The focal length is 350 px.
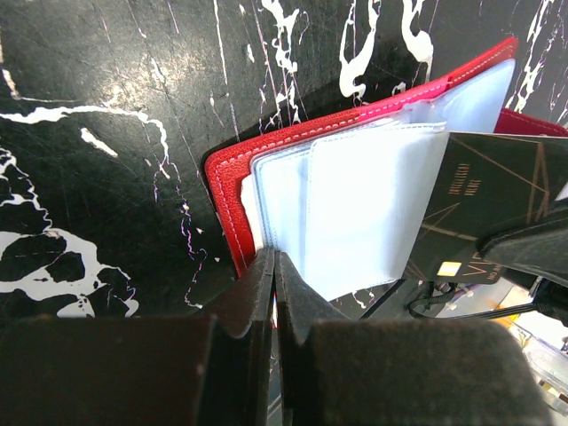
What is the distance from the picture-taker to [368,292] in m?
0.245

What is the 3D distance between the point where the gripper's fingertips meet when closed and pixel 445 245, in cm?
8.0

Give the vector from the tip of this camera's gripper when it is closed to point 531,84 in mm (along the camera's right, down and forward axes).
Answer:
(201, -121, 120)

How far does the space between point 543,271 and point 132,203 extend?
0.172m

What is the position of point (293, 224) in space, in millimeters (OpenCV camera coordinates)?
(6, 3, 136)

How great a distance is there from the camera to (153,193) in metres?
0.107

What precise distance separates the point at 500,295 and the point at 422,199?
0.655 metres

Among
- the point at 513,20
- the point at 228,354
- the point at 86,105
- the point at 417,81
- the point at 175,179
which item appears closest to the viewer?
the point at 228,354

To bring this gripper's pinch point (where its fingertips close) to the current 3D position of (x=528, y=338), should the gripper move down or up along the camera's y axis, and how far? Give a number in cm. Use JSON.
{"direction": "down", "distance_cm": 19.6}

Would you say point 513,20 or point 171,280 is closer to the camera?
point 171,280

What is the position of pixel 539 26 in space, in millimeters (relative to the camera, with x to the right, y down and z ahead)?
(176, -127, 231)

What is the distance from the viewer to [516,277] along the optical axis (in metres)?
0.332

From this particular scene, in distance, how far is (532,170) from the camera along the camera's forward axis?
0.128 m

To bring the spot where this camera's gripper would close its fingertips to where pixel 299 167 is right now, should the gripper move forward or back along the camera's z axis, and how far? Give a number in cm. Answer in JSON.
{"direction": "back", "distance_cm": 2.8}

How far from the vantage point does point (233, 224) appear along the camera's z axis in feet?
0.419

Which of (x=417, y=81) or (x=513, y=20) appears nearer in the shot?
(x=417, y=81)

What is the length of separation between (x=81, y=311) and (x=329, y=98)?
0.116 meters

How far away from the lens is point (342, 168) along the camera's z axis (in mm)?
125

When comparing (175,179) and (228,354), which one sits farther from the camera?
(175,179)

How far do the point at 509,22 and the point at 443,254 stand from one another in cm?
15.1

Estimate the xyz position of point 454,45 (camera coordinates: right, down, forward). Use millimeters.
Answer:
(91, -87, 177)

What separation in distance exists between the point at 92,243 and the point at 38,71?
0.155 feet

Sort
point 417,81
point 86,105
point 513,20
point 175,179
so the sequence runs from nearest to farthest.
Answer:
point 86,105, point 175,179, point 417,81, point 513,20

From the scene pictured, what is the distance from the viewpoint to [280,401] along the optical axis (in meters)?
0.068

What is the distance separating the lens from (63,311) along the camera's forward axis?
10.4 cm

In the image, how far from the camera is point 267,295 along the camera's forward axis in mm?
95

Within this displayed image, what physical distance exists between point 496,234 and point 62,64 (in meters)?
0.167
